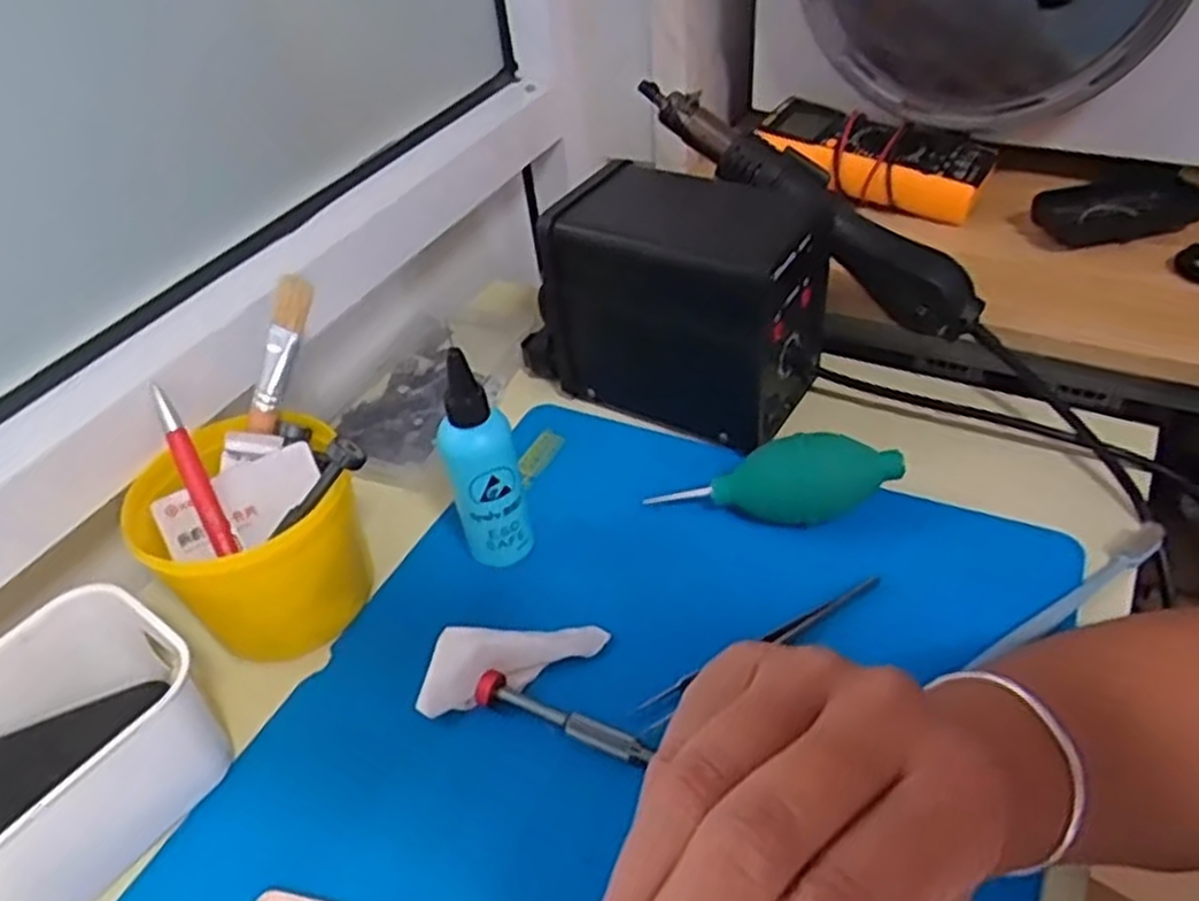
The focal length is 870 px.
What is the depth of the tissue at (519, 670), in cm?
43.7
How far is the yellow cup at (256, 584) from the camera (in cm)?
46.5
